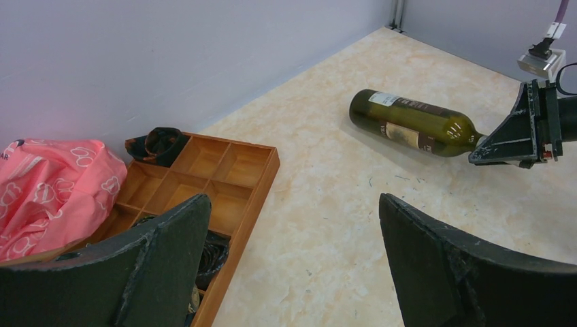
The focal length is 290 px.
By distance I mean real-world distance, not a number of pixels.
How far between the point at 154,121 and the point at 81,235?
0.25 meters

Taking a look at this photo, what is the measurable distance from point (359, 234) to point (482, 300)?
1.297 feet

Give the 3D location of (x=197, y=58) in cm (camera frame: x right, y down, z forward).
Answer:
(-18.6, -20.3, 56.8)

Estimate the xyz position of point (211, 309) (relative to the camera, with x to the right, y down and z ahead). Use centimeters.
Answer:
(-10.8, 19.3, 38.6)

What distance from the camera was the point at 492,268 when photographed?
2.56 inches

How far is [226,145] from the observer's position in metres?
0.55

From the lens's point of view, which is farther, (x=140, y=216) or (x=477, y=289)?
(x=140, y=216)

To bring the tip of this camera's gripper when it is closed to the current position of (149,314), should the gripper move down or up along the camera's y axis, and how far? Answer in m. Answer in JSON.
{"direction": "down", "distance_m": 0.026}

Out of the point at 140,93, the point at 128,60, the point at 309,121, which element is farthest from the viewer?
the point at 309,121

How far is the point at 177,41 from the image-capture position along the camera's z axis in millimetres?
528

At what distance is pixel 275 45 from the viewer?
0.66 meters

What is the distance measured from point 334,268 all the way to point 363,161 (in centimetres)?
20.3

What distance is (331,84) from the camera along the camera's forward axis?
691 mm

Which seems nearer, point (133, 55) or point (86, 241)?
point (86, 241)

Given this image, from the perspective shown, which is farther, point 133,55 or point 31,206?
point 133,55

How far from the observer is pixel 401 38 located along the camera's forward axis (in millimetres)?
778

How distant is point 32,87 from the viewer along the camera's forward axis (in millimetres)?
435

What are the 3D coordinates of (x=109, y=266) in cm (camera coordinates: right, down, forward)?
(-4.3, 2.4, 6.8)

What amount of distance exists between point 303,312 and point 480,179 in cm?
35.6

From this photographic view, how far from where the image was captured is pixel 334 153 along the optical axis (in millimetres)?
558

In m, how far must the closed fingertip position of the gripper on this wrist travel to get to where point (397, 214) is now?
0.05

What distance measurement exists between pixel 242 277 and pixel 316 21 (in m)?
0.58

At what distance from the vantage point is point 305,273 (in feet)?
1.40

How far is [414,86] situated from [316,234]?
41.3 cm

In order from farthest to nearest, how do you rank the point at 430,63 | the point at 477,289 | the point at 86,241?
the point at 430,63 > the point at 86,241 > the point at 477,289

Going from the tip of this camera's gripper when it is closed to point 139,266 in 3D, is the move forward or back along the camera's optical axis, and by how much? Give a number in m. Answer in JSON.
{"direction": "back", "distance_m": 0.068}

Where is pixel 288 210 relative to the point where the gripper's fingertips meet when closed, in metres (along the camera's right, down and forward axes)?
(-0.009, 0.060, 0.344)
